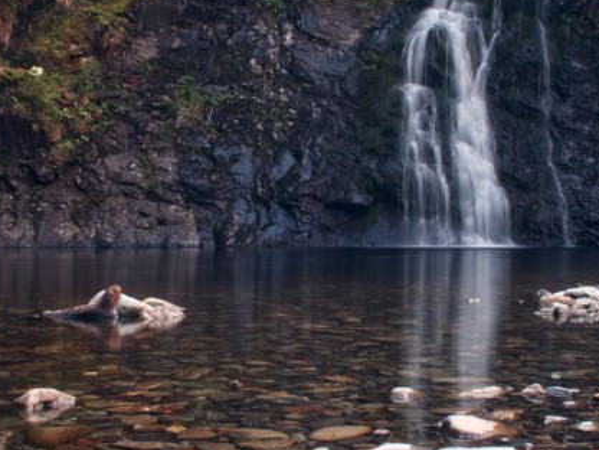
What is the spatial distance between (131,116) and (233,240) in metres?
4.27

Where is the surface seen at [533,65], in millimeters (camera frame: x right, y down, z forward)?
(6908, -4716, 22454)

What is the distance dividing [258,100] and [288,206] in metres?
3.30

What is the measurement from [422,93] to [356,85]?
194 centimetres

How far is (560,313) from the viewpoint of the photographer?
7.60 meters

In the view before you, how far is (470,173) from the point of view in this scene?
21.6 m

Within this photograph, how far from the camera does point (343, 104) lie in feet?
73.4

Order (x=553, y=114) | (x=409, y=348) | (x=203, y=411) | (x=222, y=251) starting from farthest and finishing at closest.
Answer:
1. (x=553, y=114)
2. (x=222, y=251)
3. (x=409, y=348)
4. (x=203, y=411)

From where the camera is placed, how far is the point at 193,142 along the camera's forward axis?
831 inches

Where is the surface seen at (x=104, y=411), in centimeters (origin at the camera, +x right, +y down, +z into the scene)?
(-96, 93, 406)

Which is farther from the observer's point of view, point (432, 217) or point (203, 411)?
point (432, 217)

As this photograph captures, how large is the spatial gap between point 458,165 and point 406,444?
742 inches

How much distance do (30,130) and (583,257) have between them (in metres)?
13.3

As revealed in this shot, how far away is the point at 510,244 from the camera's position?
21.0 m

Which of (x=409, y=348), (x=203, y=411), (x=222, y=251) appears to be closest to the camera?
(x=203, y=411)

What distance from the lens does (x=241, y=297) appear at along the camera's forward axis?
945cm

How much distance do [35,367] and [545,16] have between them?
21.3 metres

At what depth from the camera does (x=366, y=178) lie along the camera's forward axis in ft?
70.2

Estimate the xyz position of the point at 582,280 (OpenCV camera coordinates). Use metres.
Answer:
(4.24, 0.83, 11.30)

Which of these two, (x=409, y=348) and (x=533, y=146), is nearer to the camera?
(x=409, y=348)

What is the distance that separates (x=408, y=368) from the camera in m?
5.17

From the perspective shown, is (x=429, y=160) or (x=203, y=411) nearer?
(x=203, y=411)

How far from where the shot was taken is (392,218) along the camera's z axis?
21225 millimetres
